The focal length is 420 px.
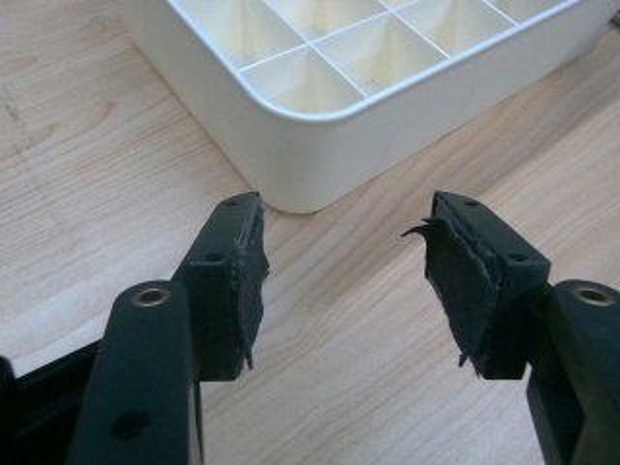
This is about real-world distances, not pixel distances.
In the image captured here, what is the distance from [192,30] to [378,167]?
10.8cm

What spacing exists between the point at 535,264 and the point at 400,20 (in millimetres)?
193

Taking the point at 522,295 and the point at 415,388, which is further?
the point at 415,388

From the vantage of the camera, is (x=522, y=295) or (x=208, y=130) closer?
(x=522, y=295)

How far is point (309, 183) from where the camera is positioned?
0.187m

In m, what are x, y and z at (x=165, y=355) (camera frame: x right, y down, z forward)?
(-0.021, 0.018, 0.061)

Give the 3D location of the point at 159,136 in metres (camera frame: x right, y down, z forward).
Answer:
(-0.083, -0.053, 0.234)

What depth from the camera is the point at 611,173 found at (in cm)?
25.3

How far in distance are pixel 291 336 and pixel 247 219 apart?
0.102 meters

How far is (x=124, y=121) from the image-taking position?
237mm

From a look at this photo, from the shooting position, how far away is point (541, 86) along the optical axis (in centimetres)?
28.8

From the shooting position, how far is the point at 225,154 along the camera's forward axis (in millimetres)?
223

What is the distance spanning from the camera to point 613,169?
25.5 cm

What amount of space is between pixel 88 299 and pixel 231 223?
0.412ft

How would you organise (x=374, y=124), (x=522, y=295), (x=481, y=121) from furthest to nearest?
1. (x=481, y=121)
2. (x=374, y=124)
3. (x=522, y=295)

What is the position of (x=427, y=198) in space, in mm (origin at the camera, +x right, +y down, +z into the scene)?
(64, -19, 230)

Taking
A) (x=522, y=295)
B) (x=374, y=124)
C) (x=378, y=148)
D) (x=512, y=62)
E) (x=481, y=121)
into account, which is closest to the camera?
(x=522, y=295)

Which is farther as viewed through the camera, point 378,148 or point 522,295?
point 378,148

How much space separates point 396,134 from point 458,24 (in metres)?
0.121

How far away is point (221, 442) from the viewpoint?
0.162m

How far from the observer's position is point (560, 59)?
0.923ft

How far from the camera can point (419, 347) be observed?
0.188 meters
